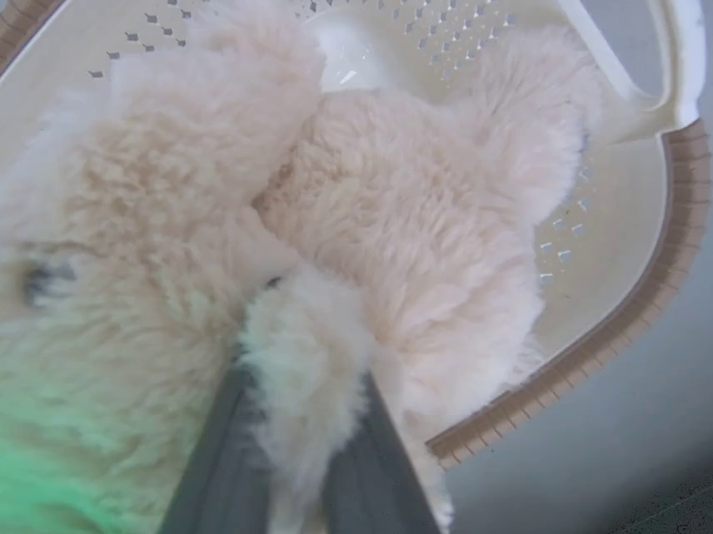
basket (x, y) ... (684, 225)
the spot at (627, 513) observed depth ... 35.8cm
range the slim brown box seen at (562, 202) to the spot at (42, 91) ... not in the image
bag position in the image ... no bag visible
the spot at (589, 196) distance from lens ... 19.0cm
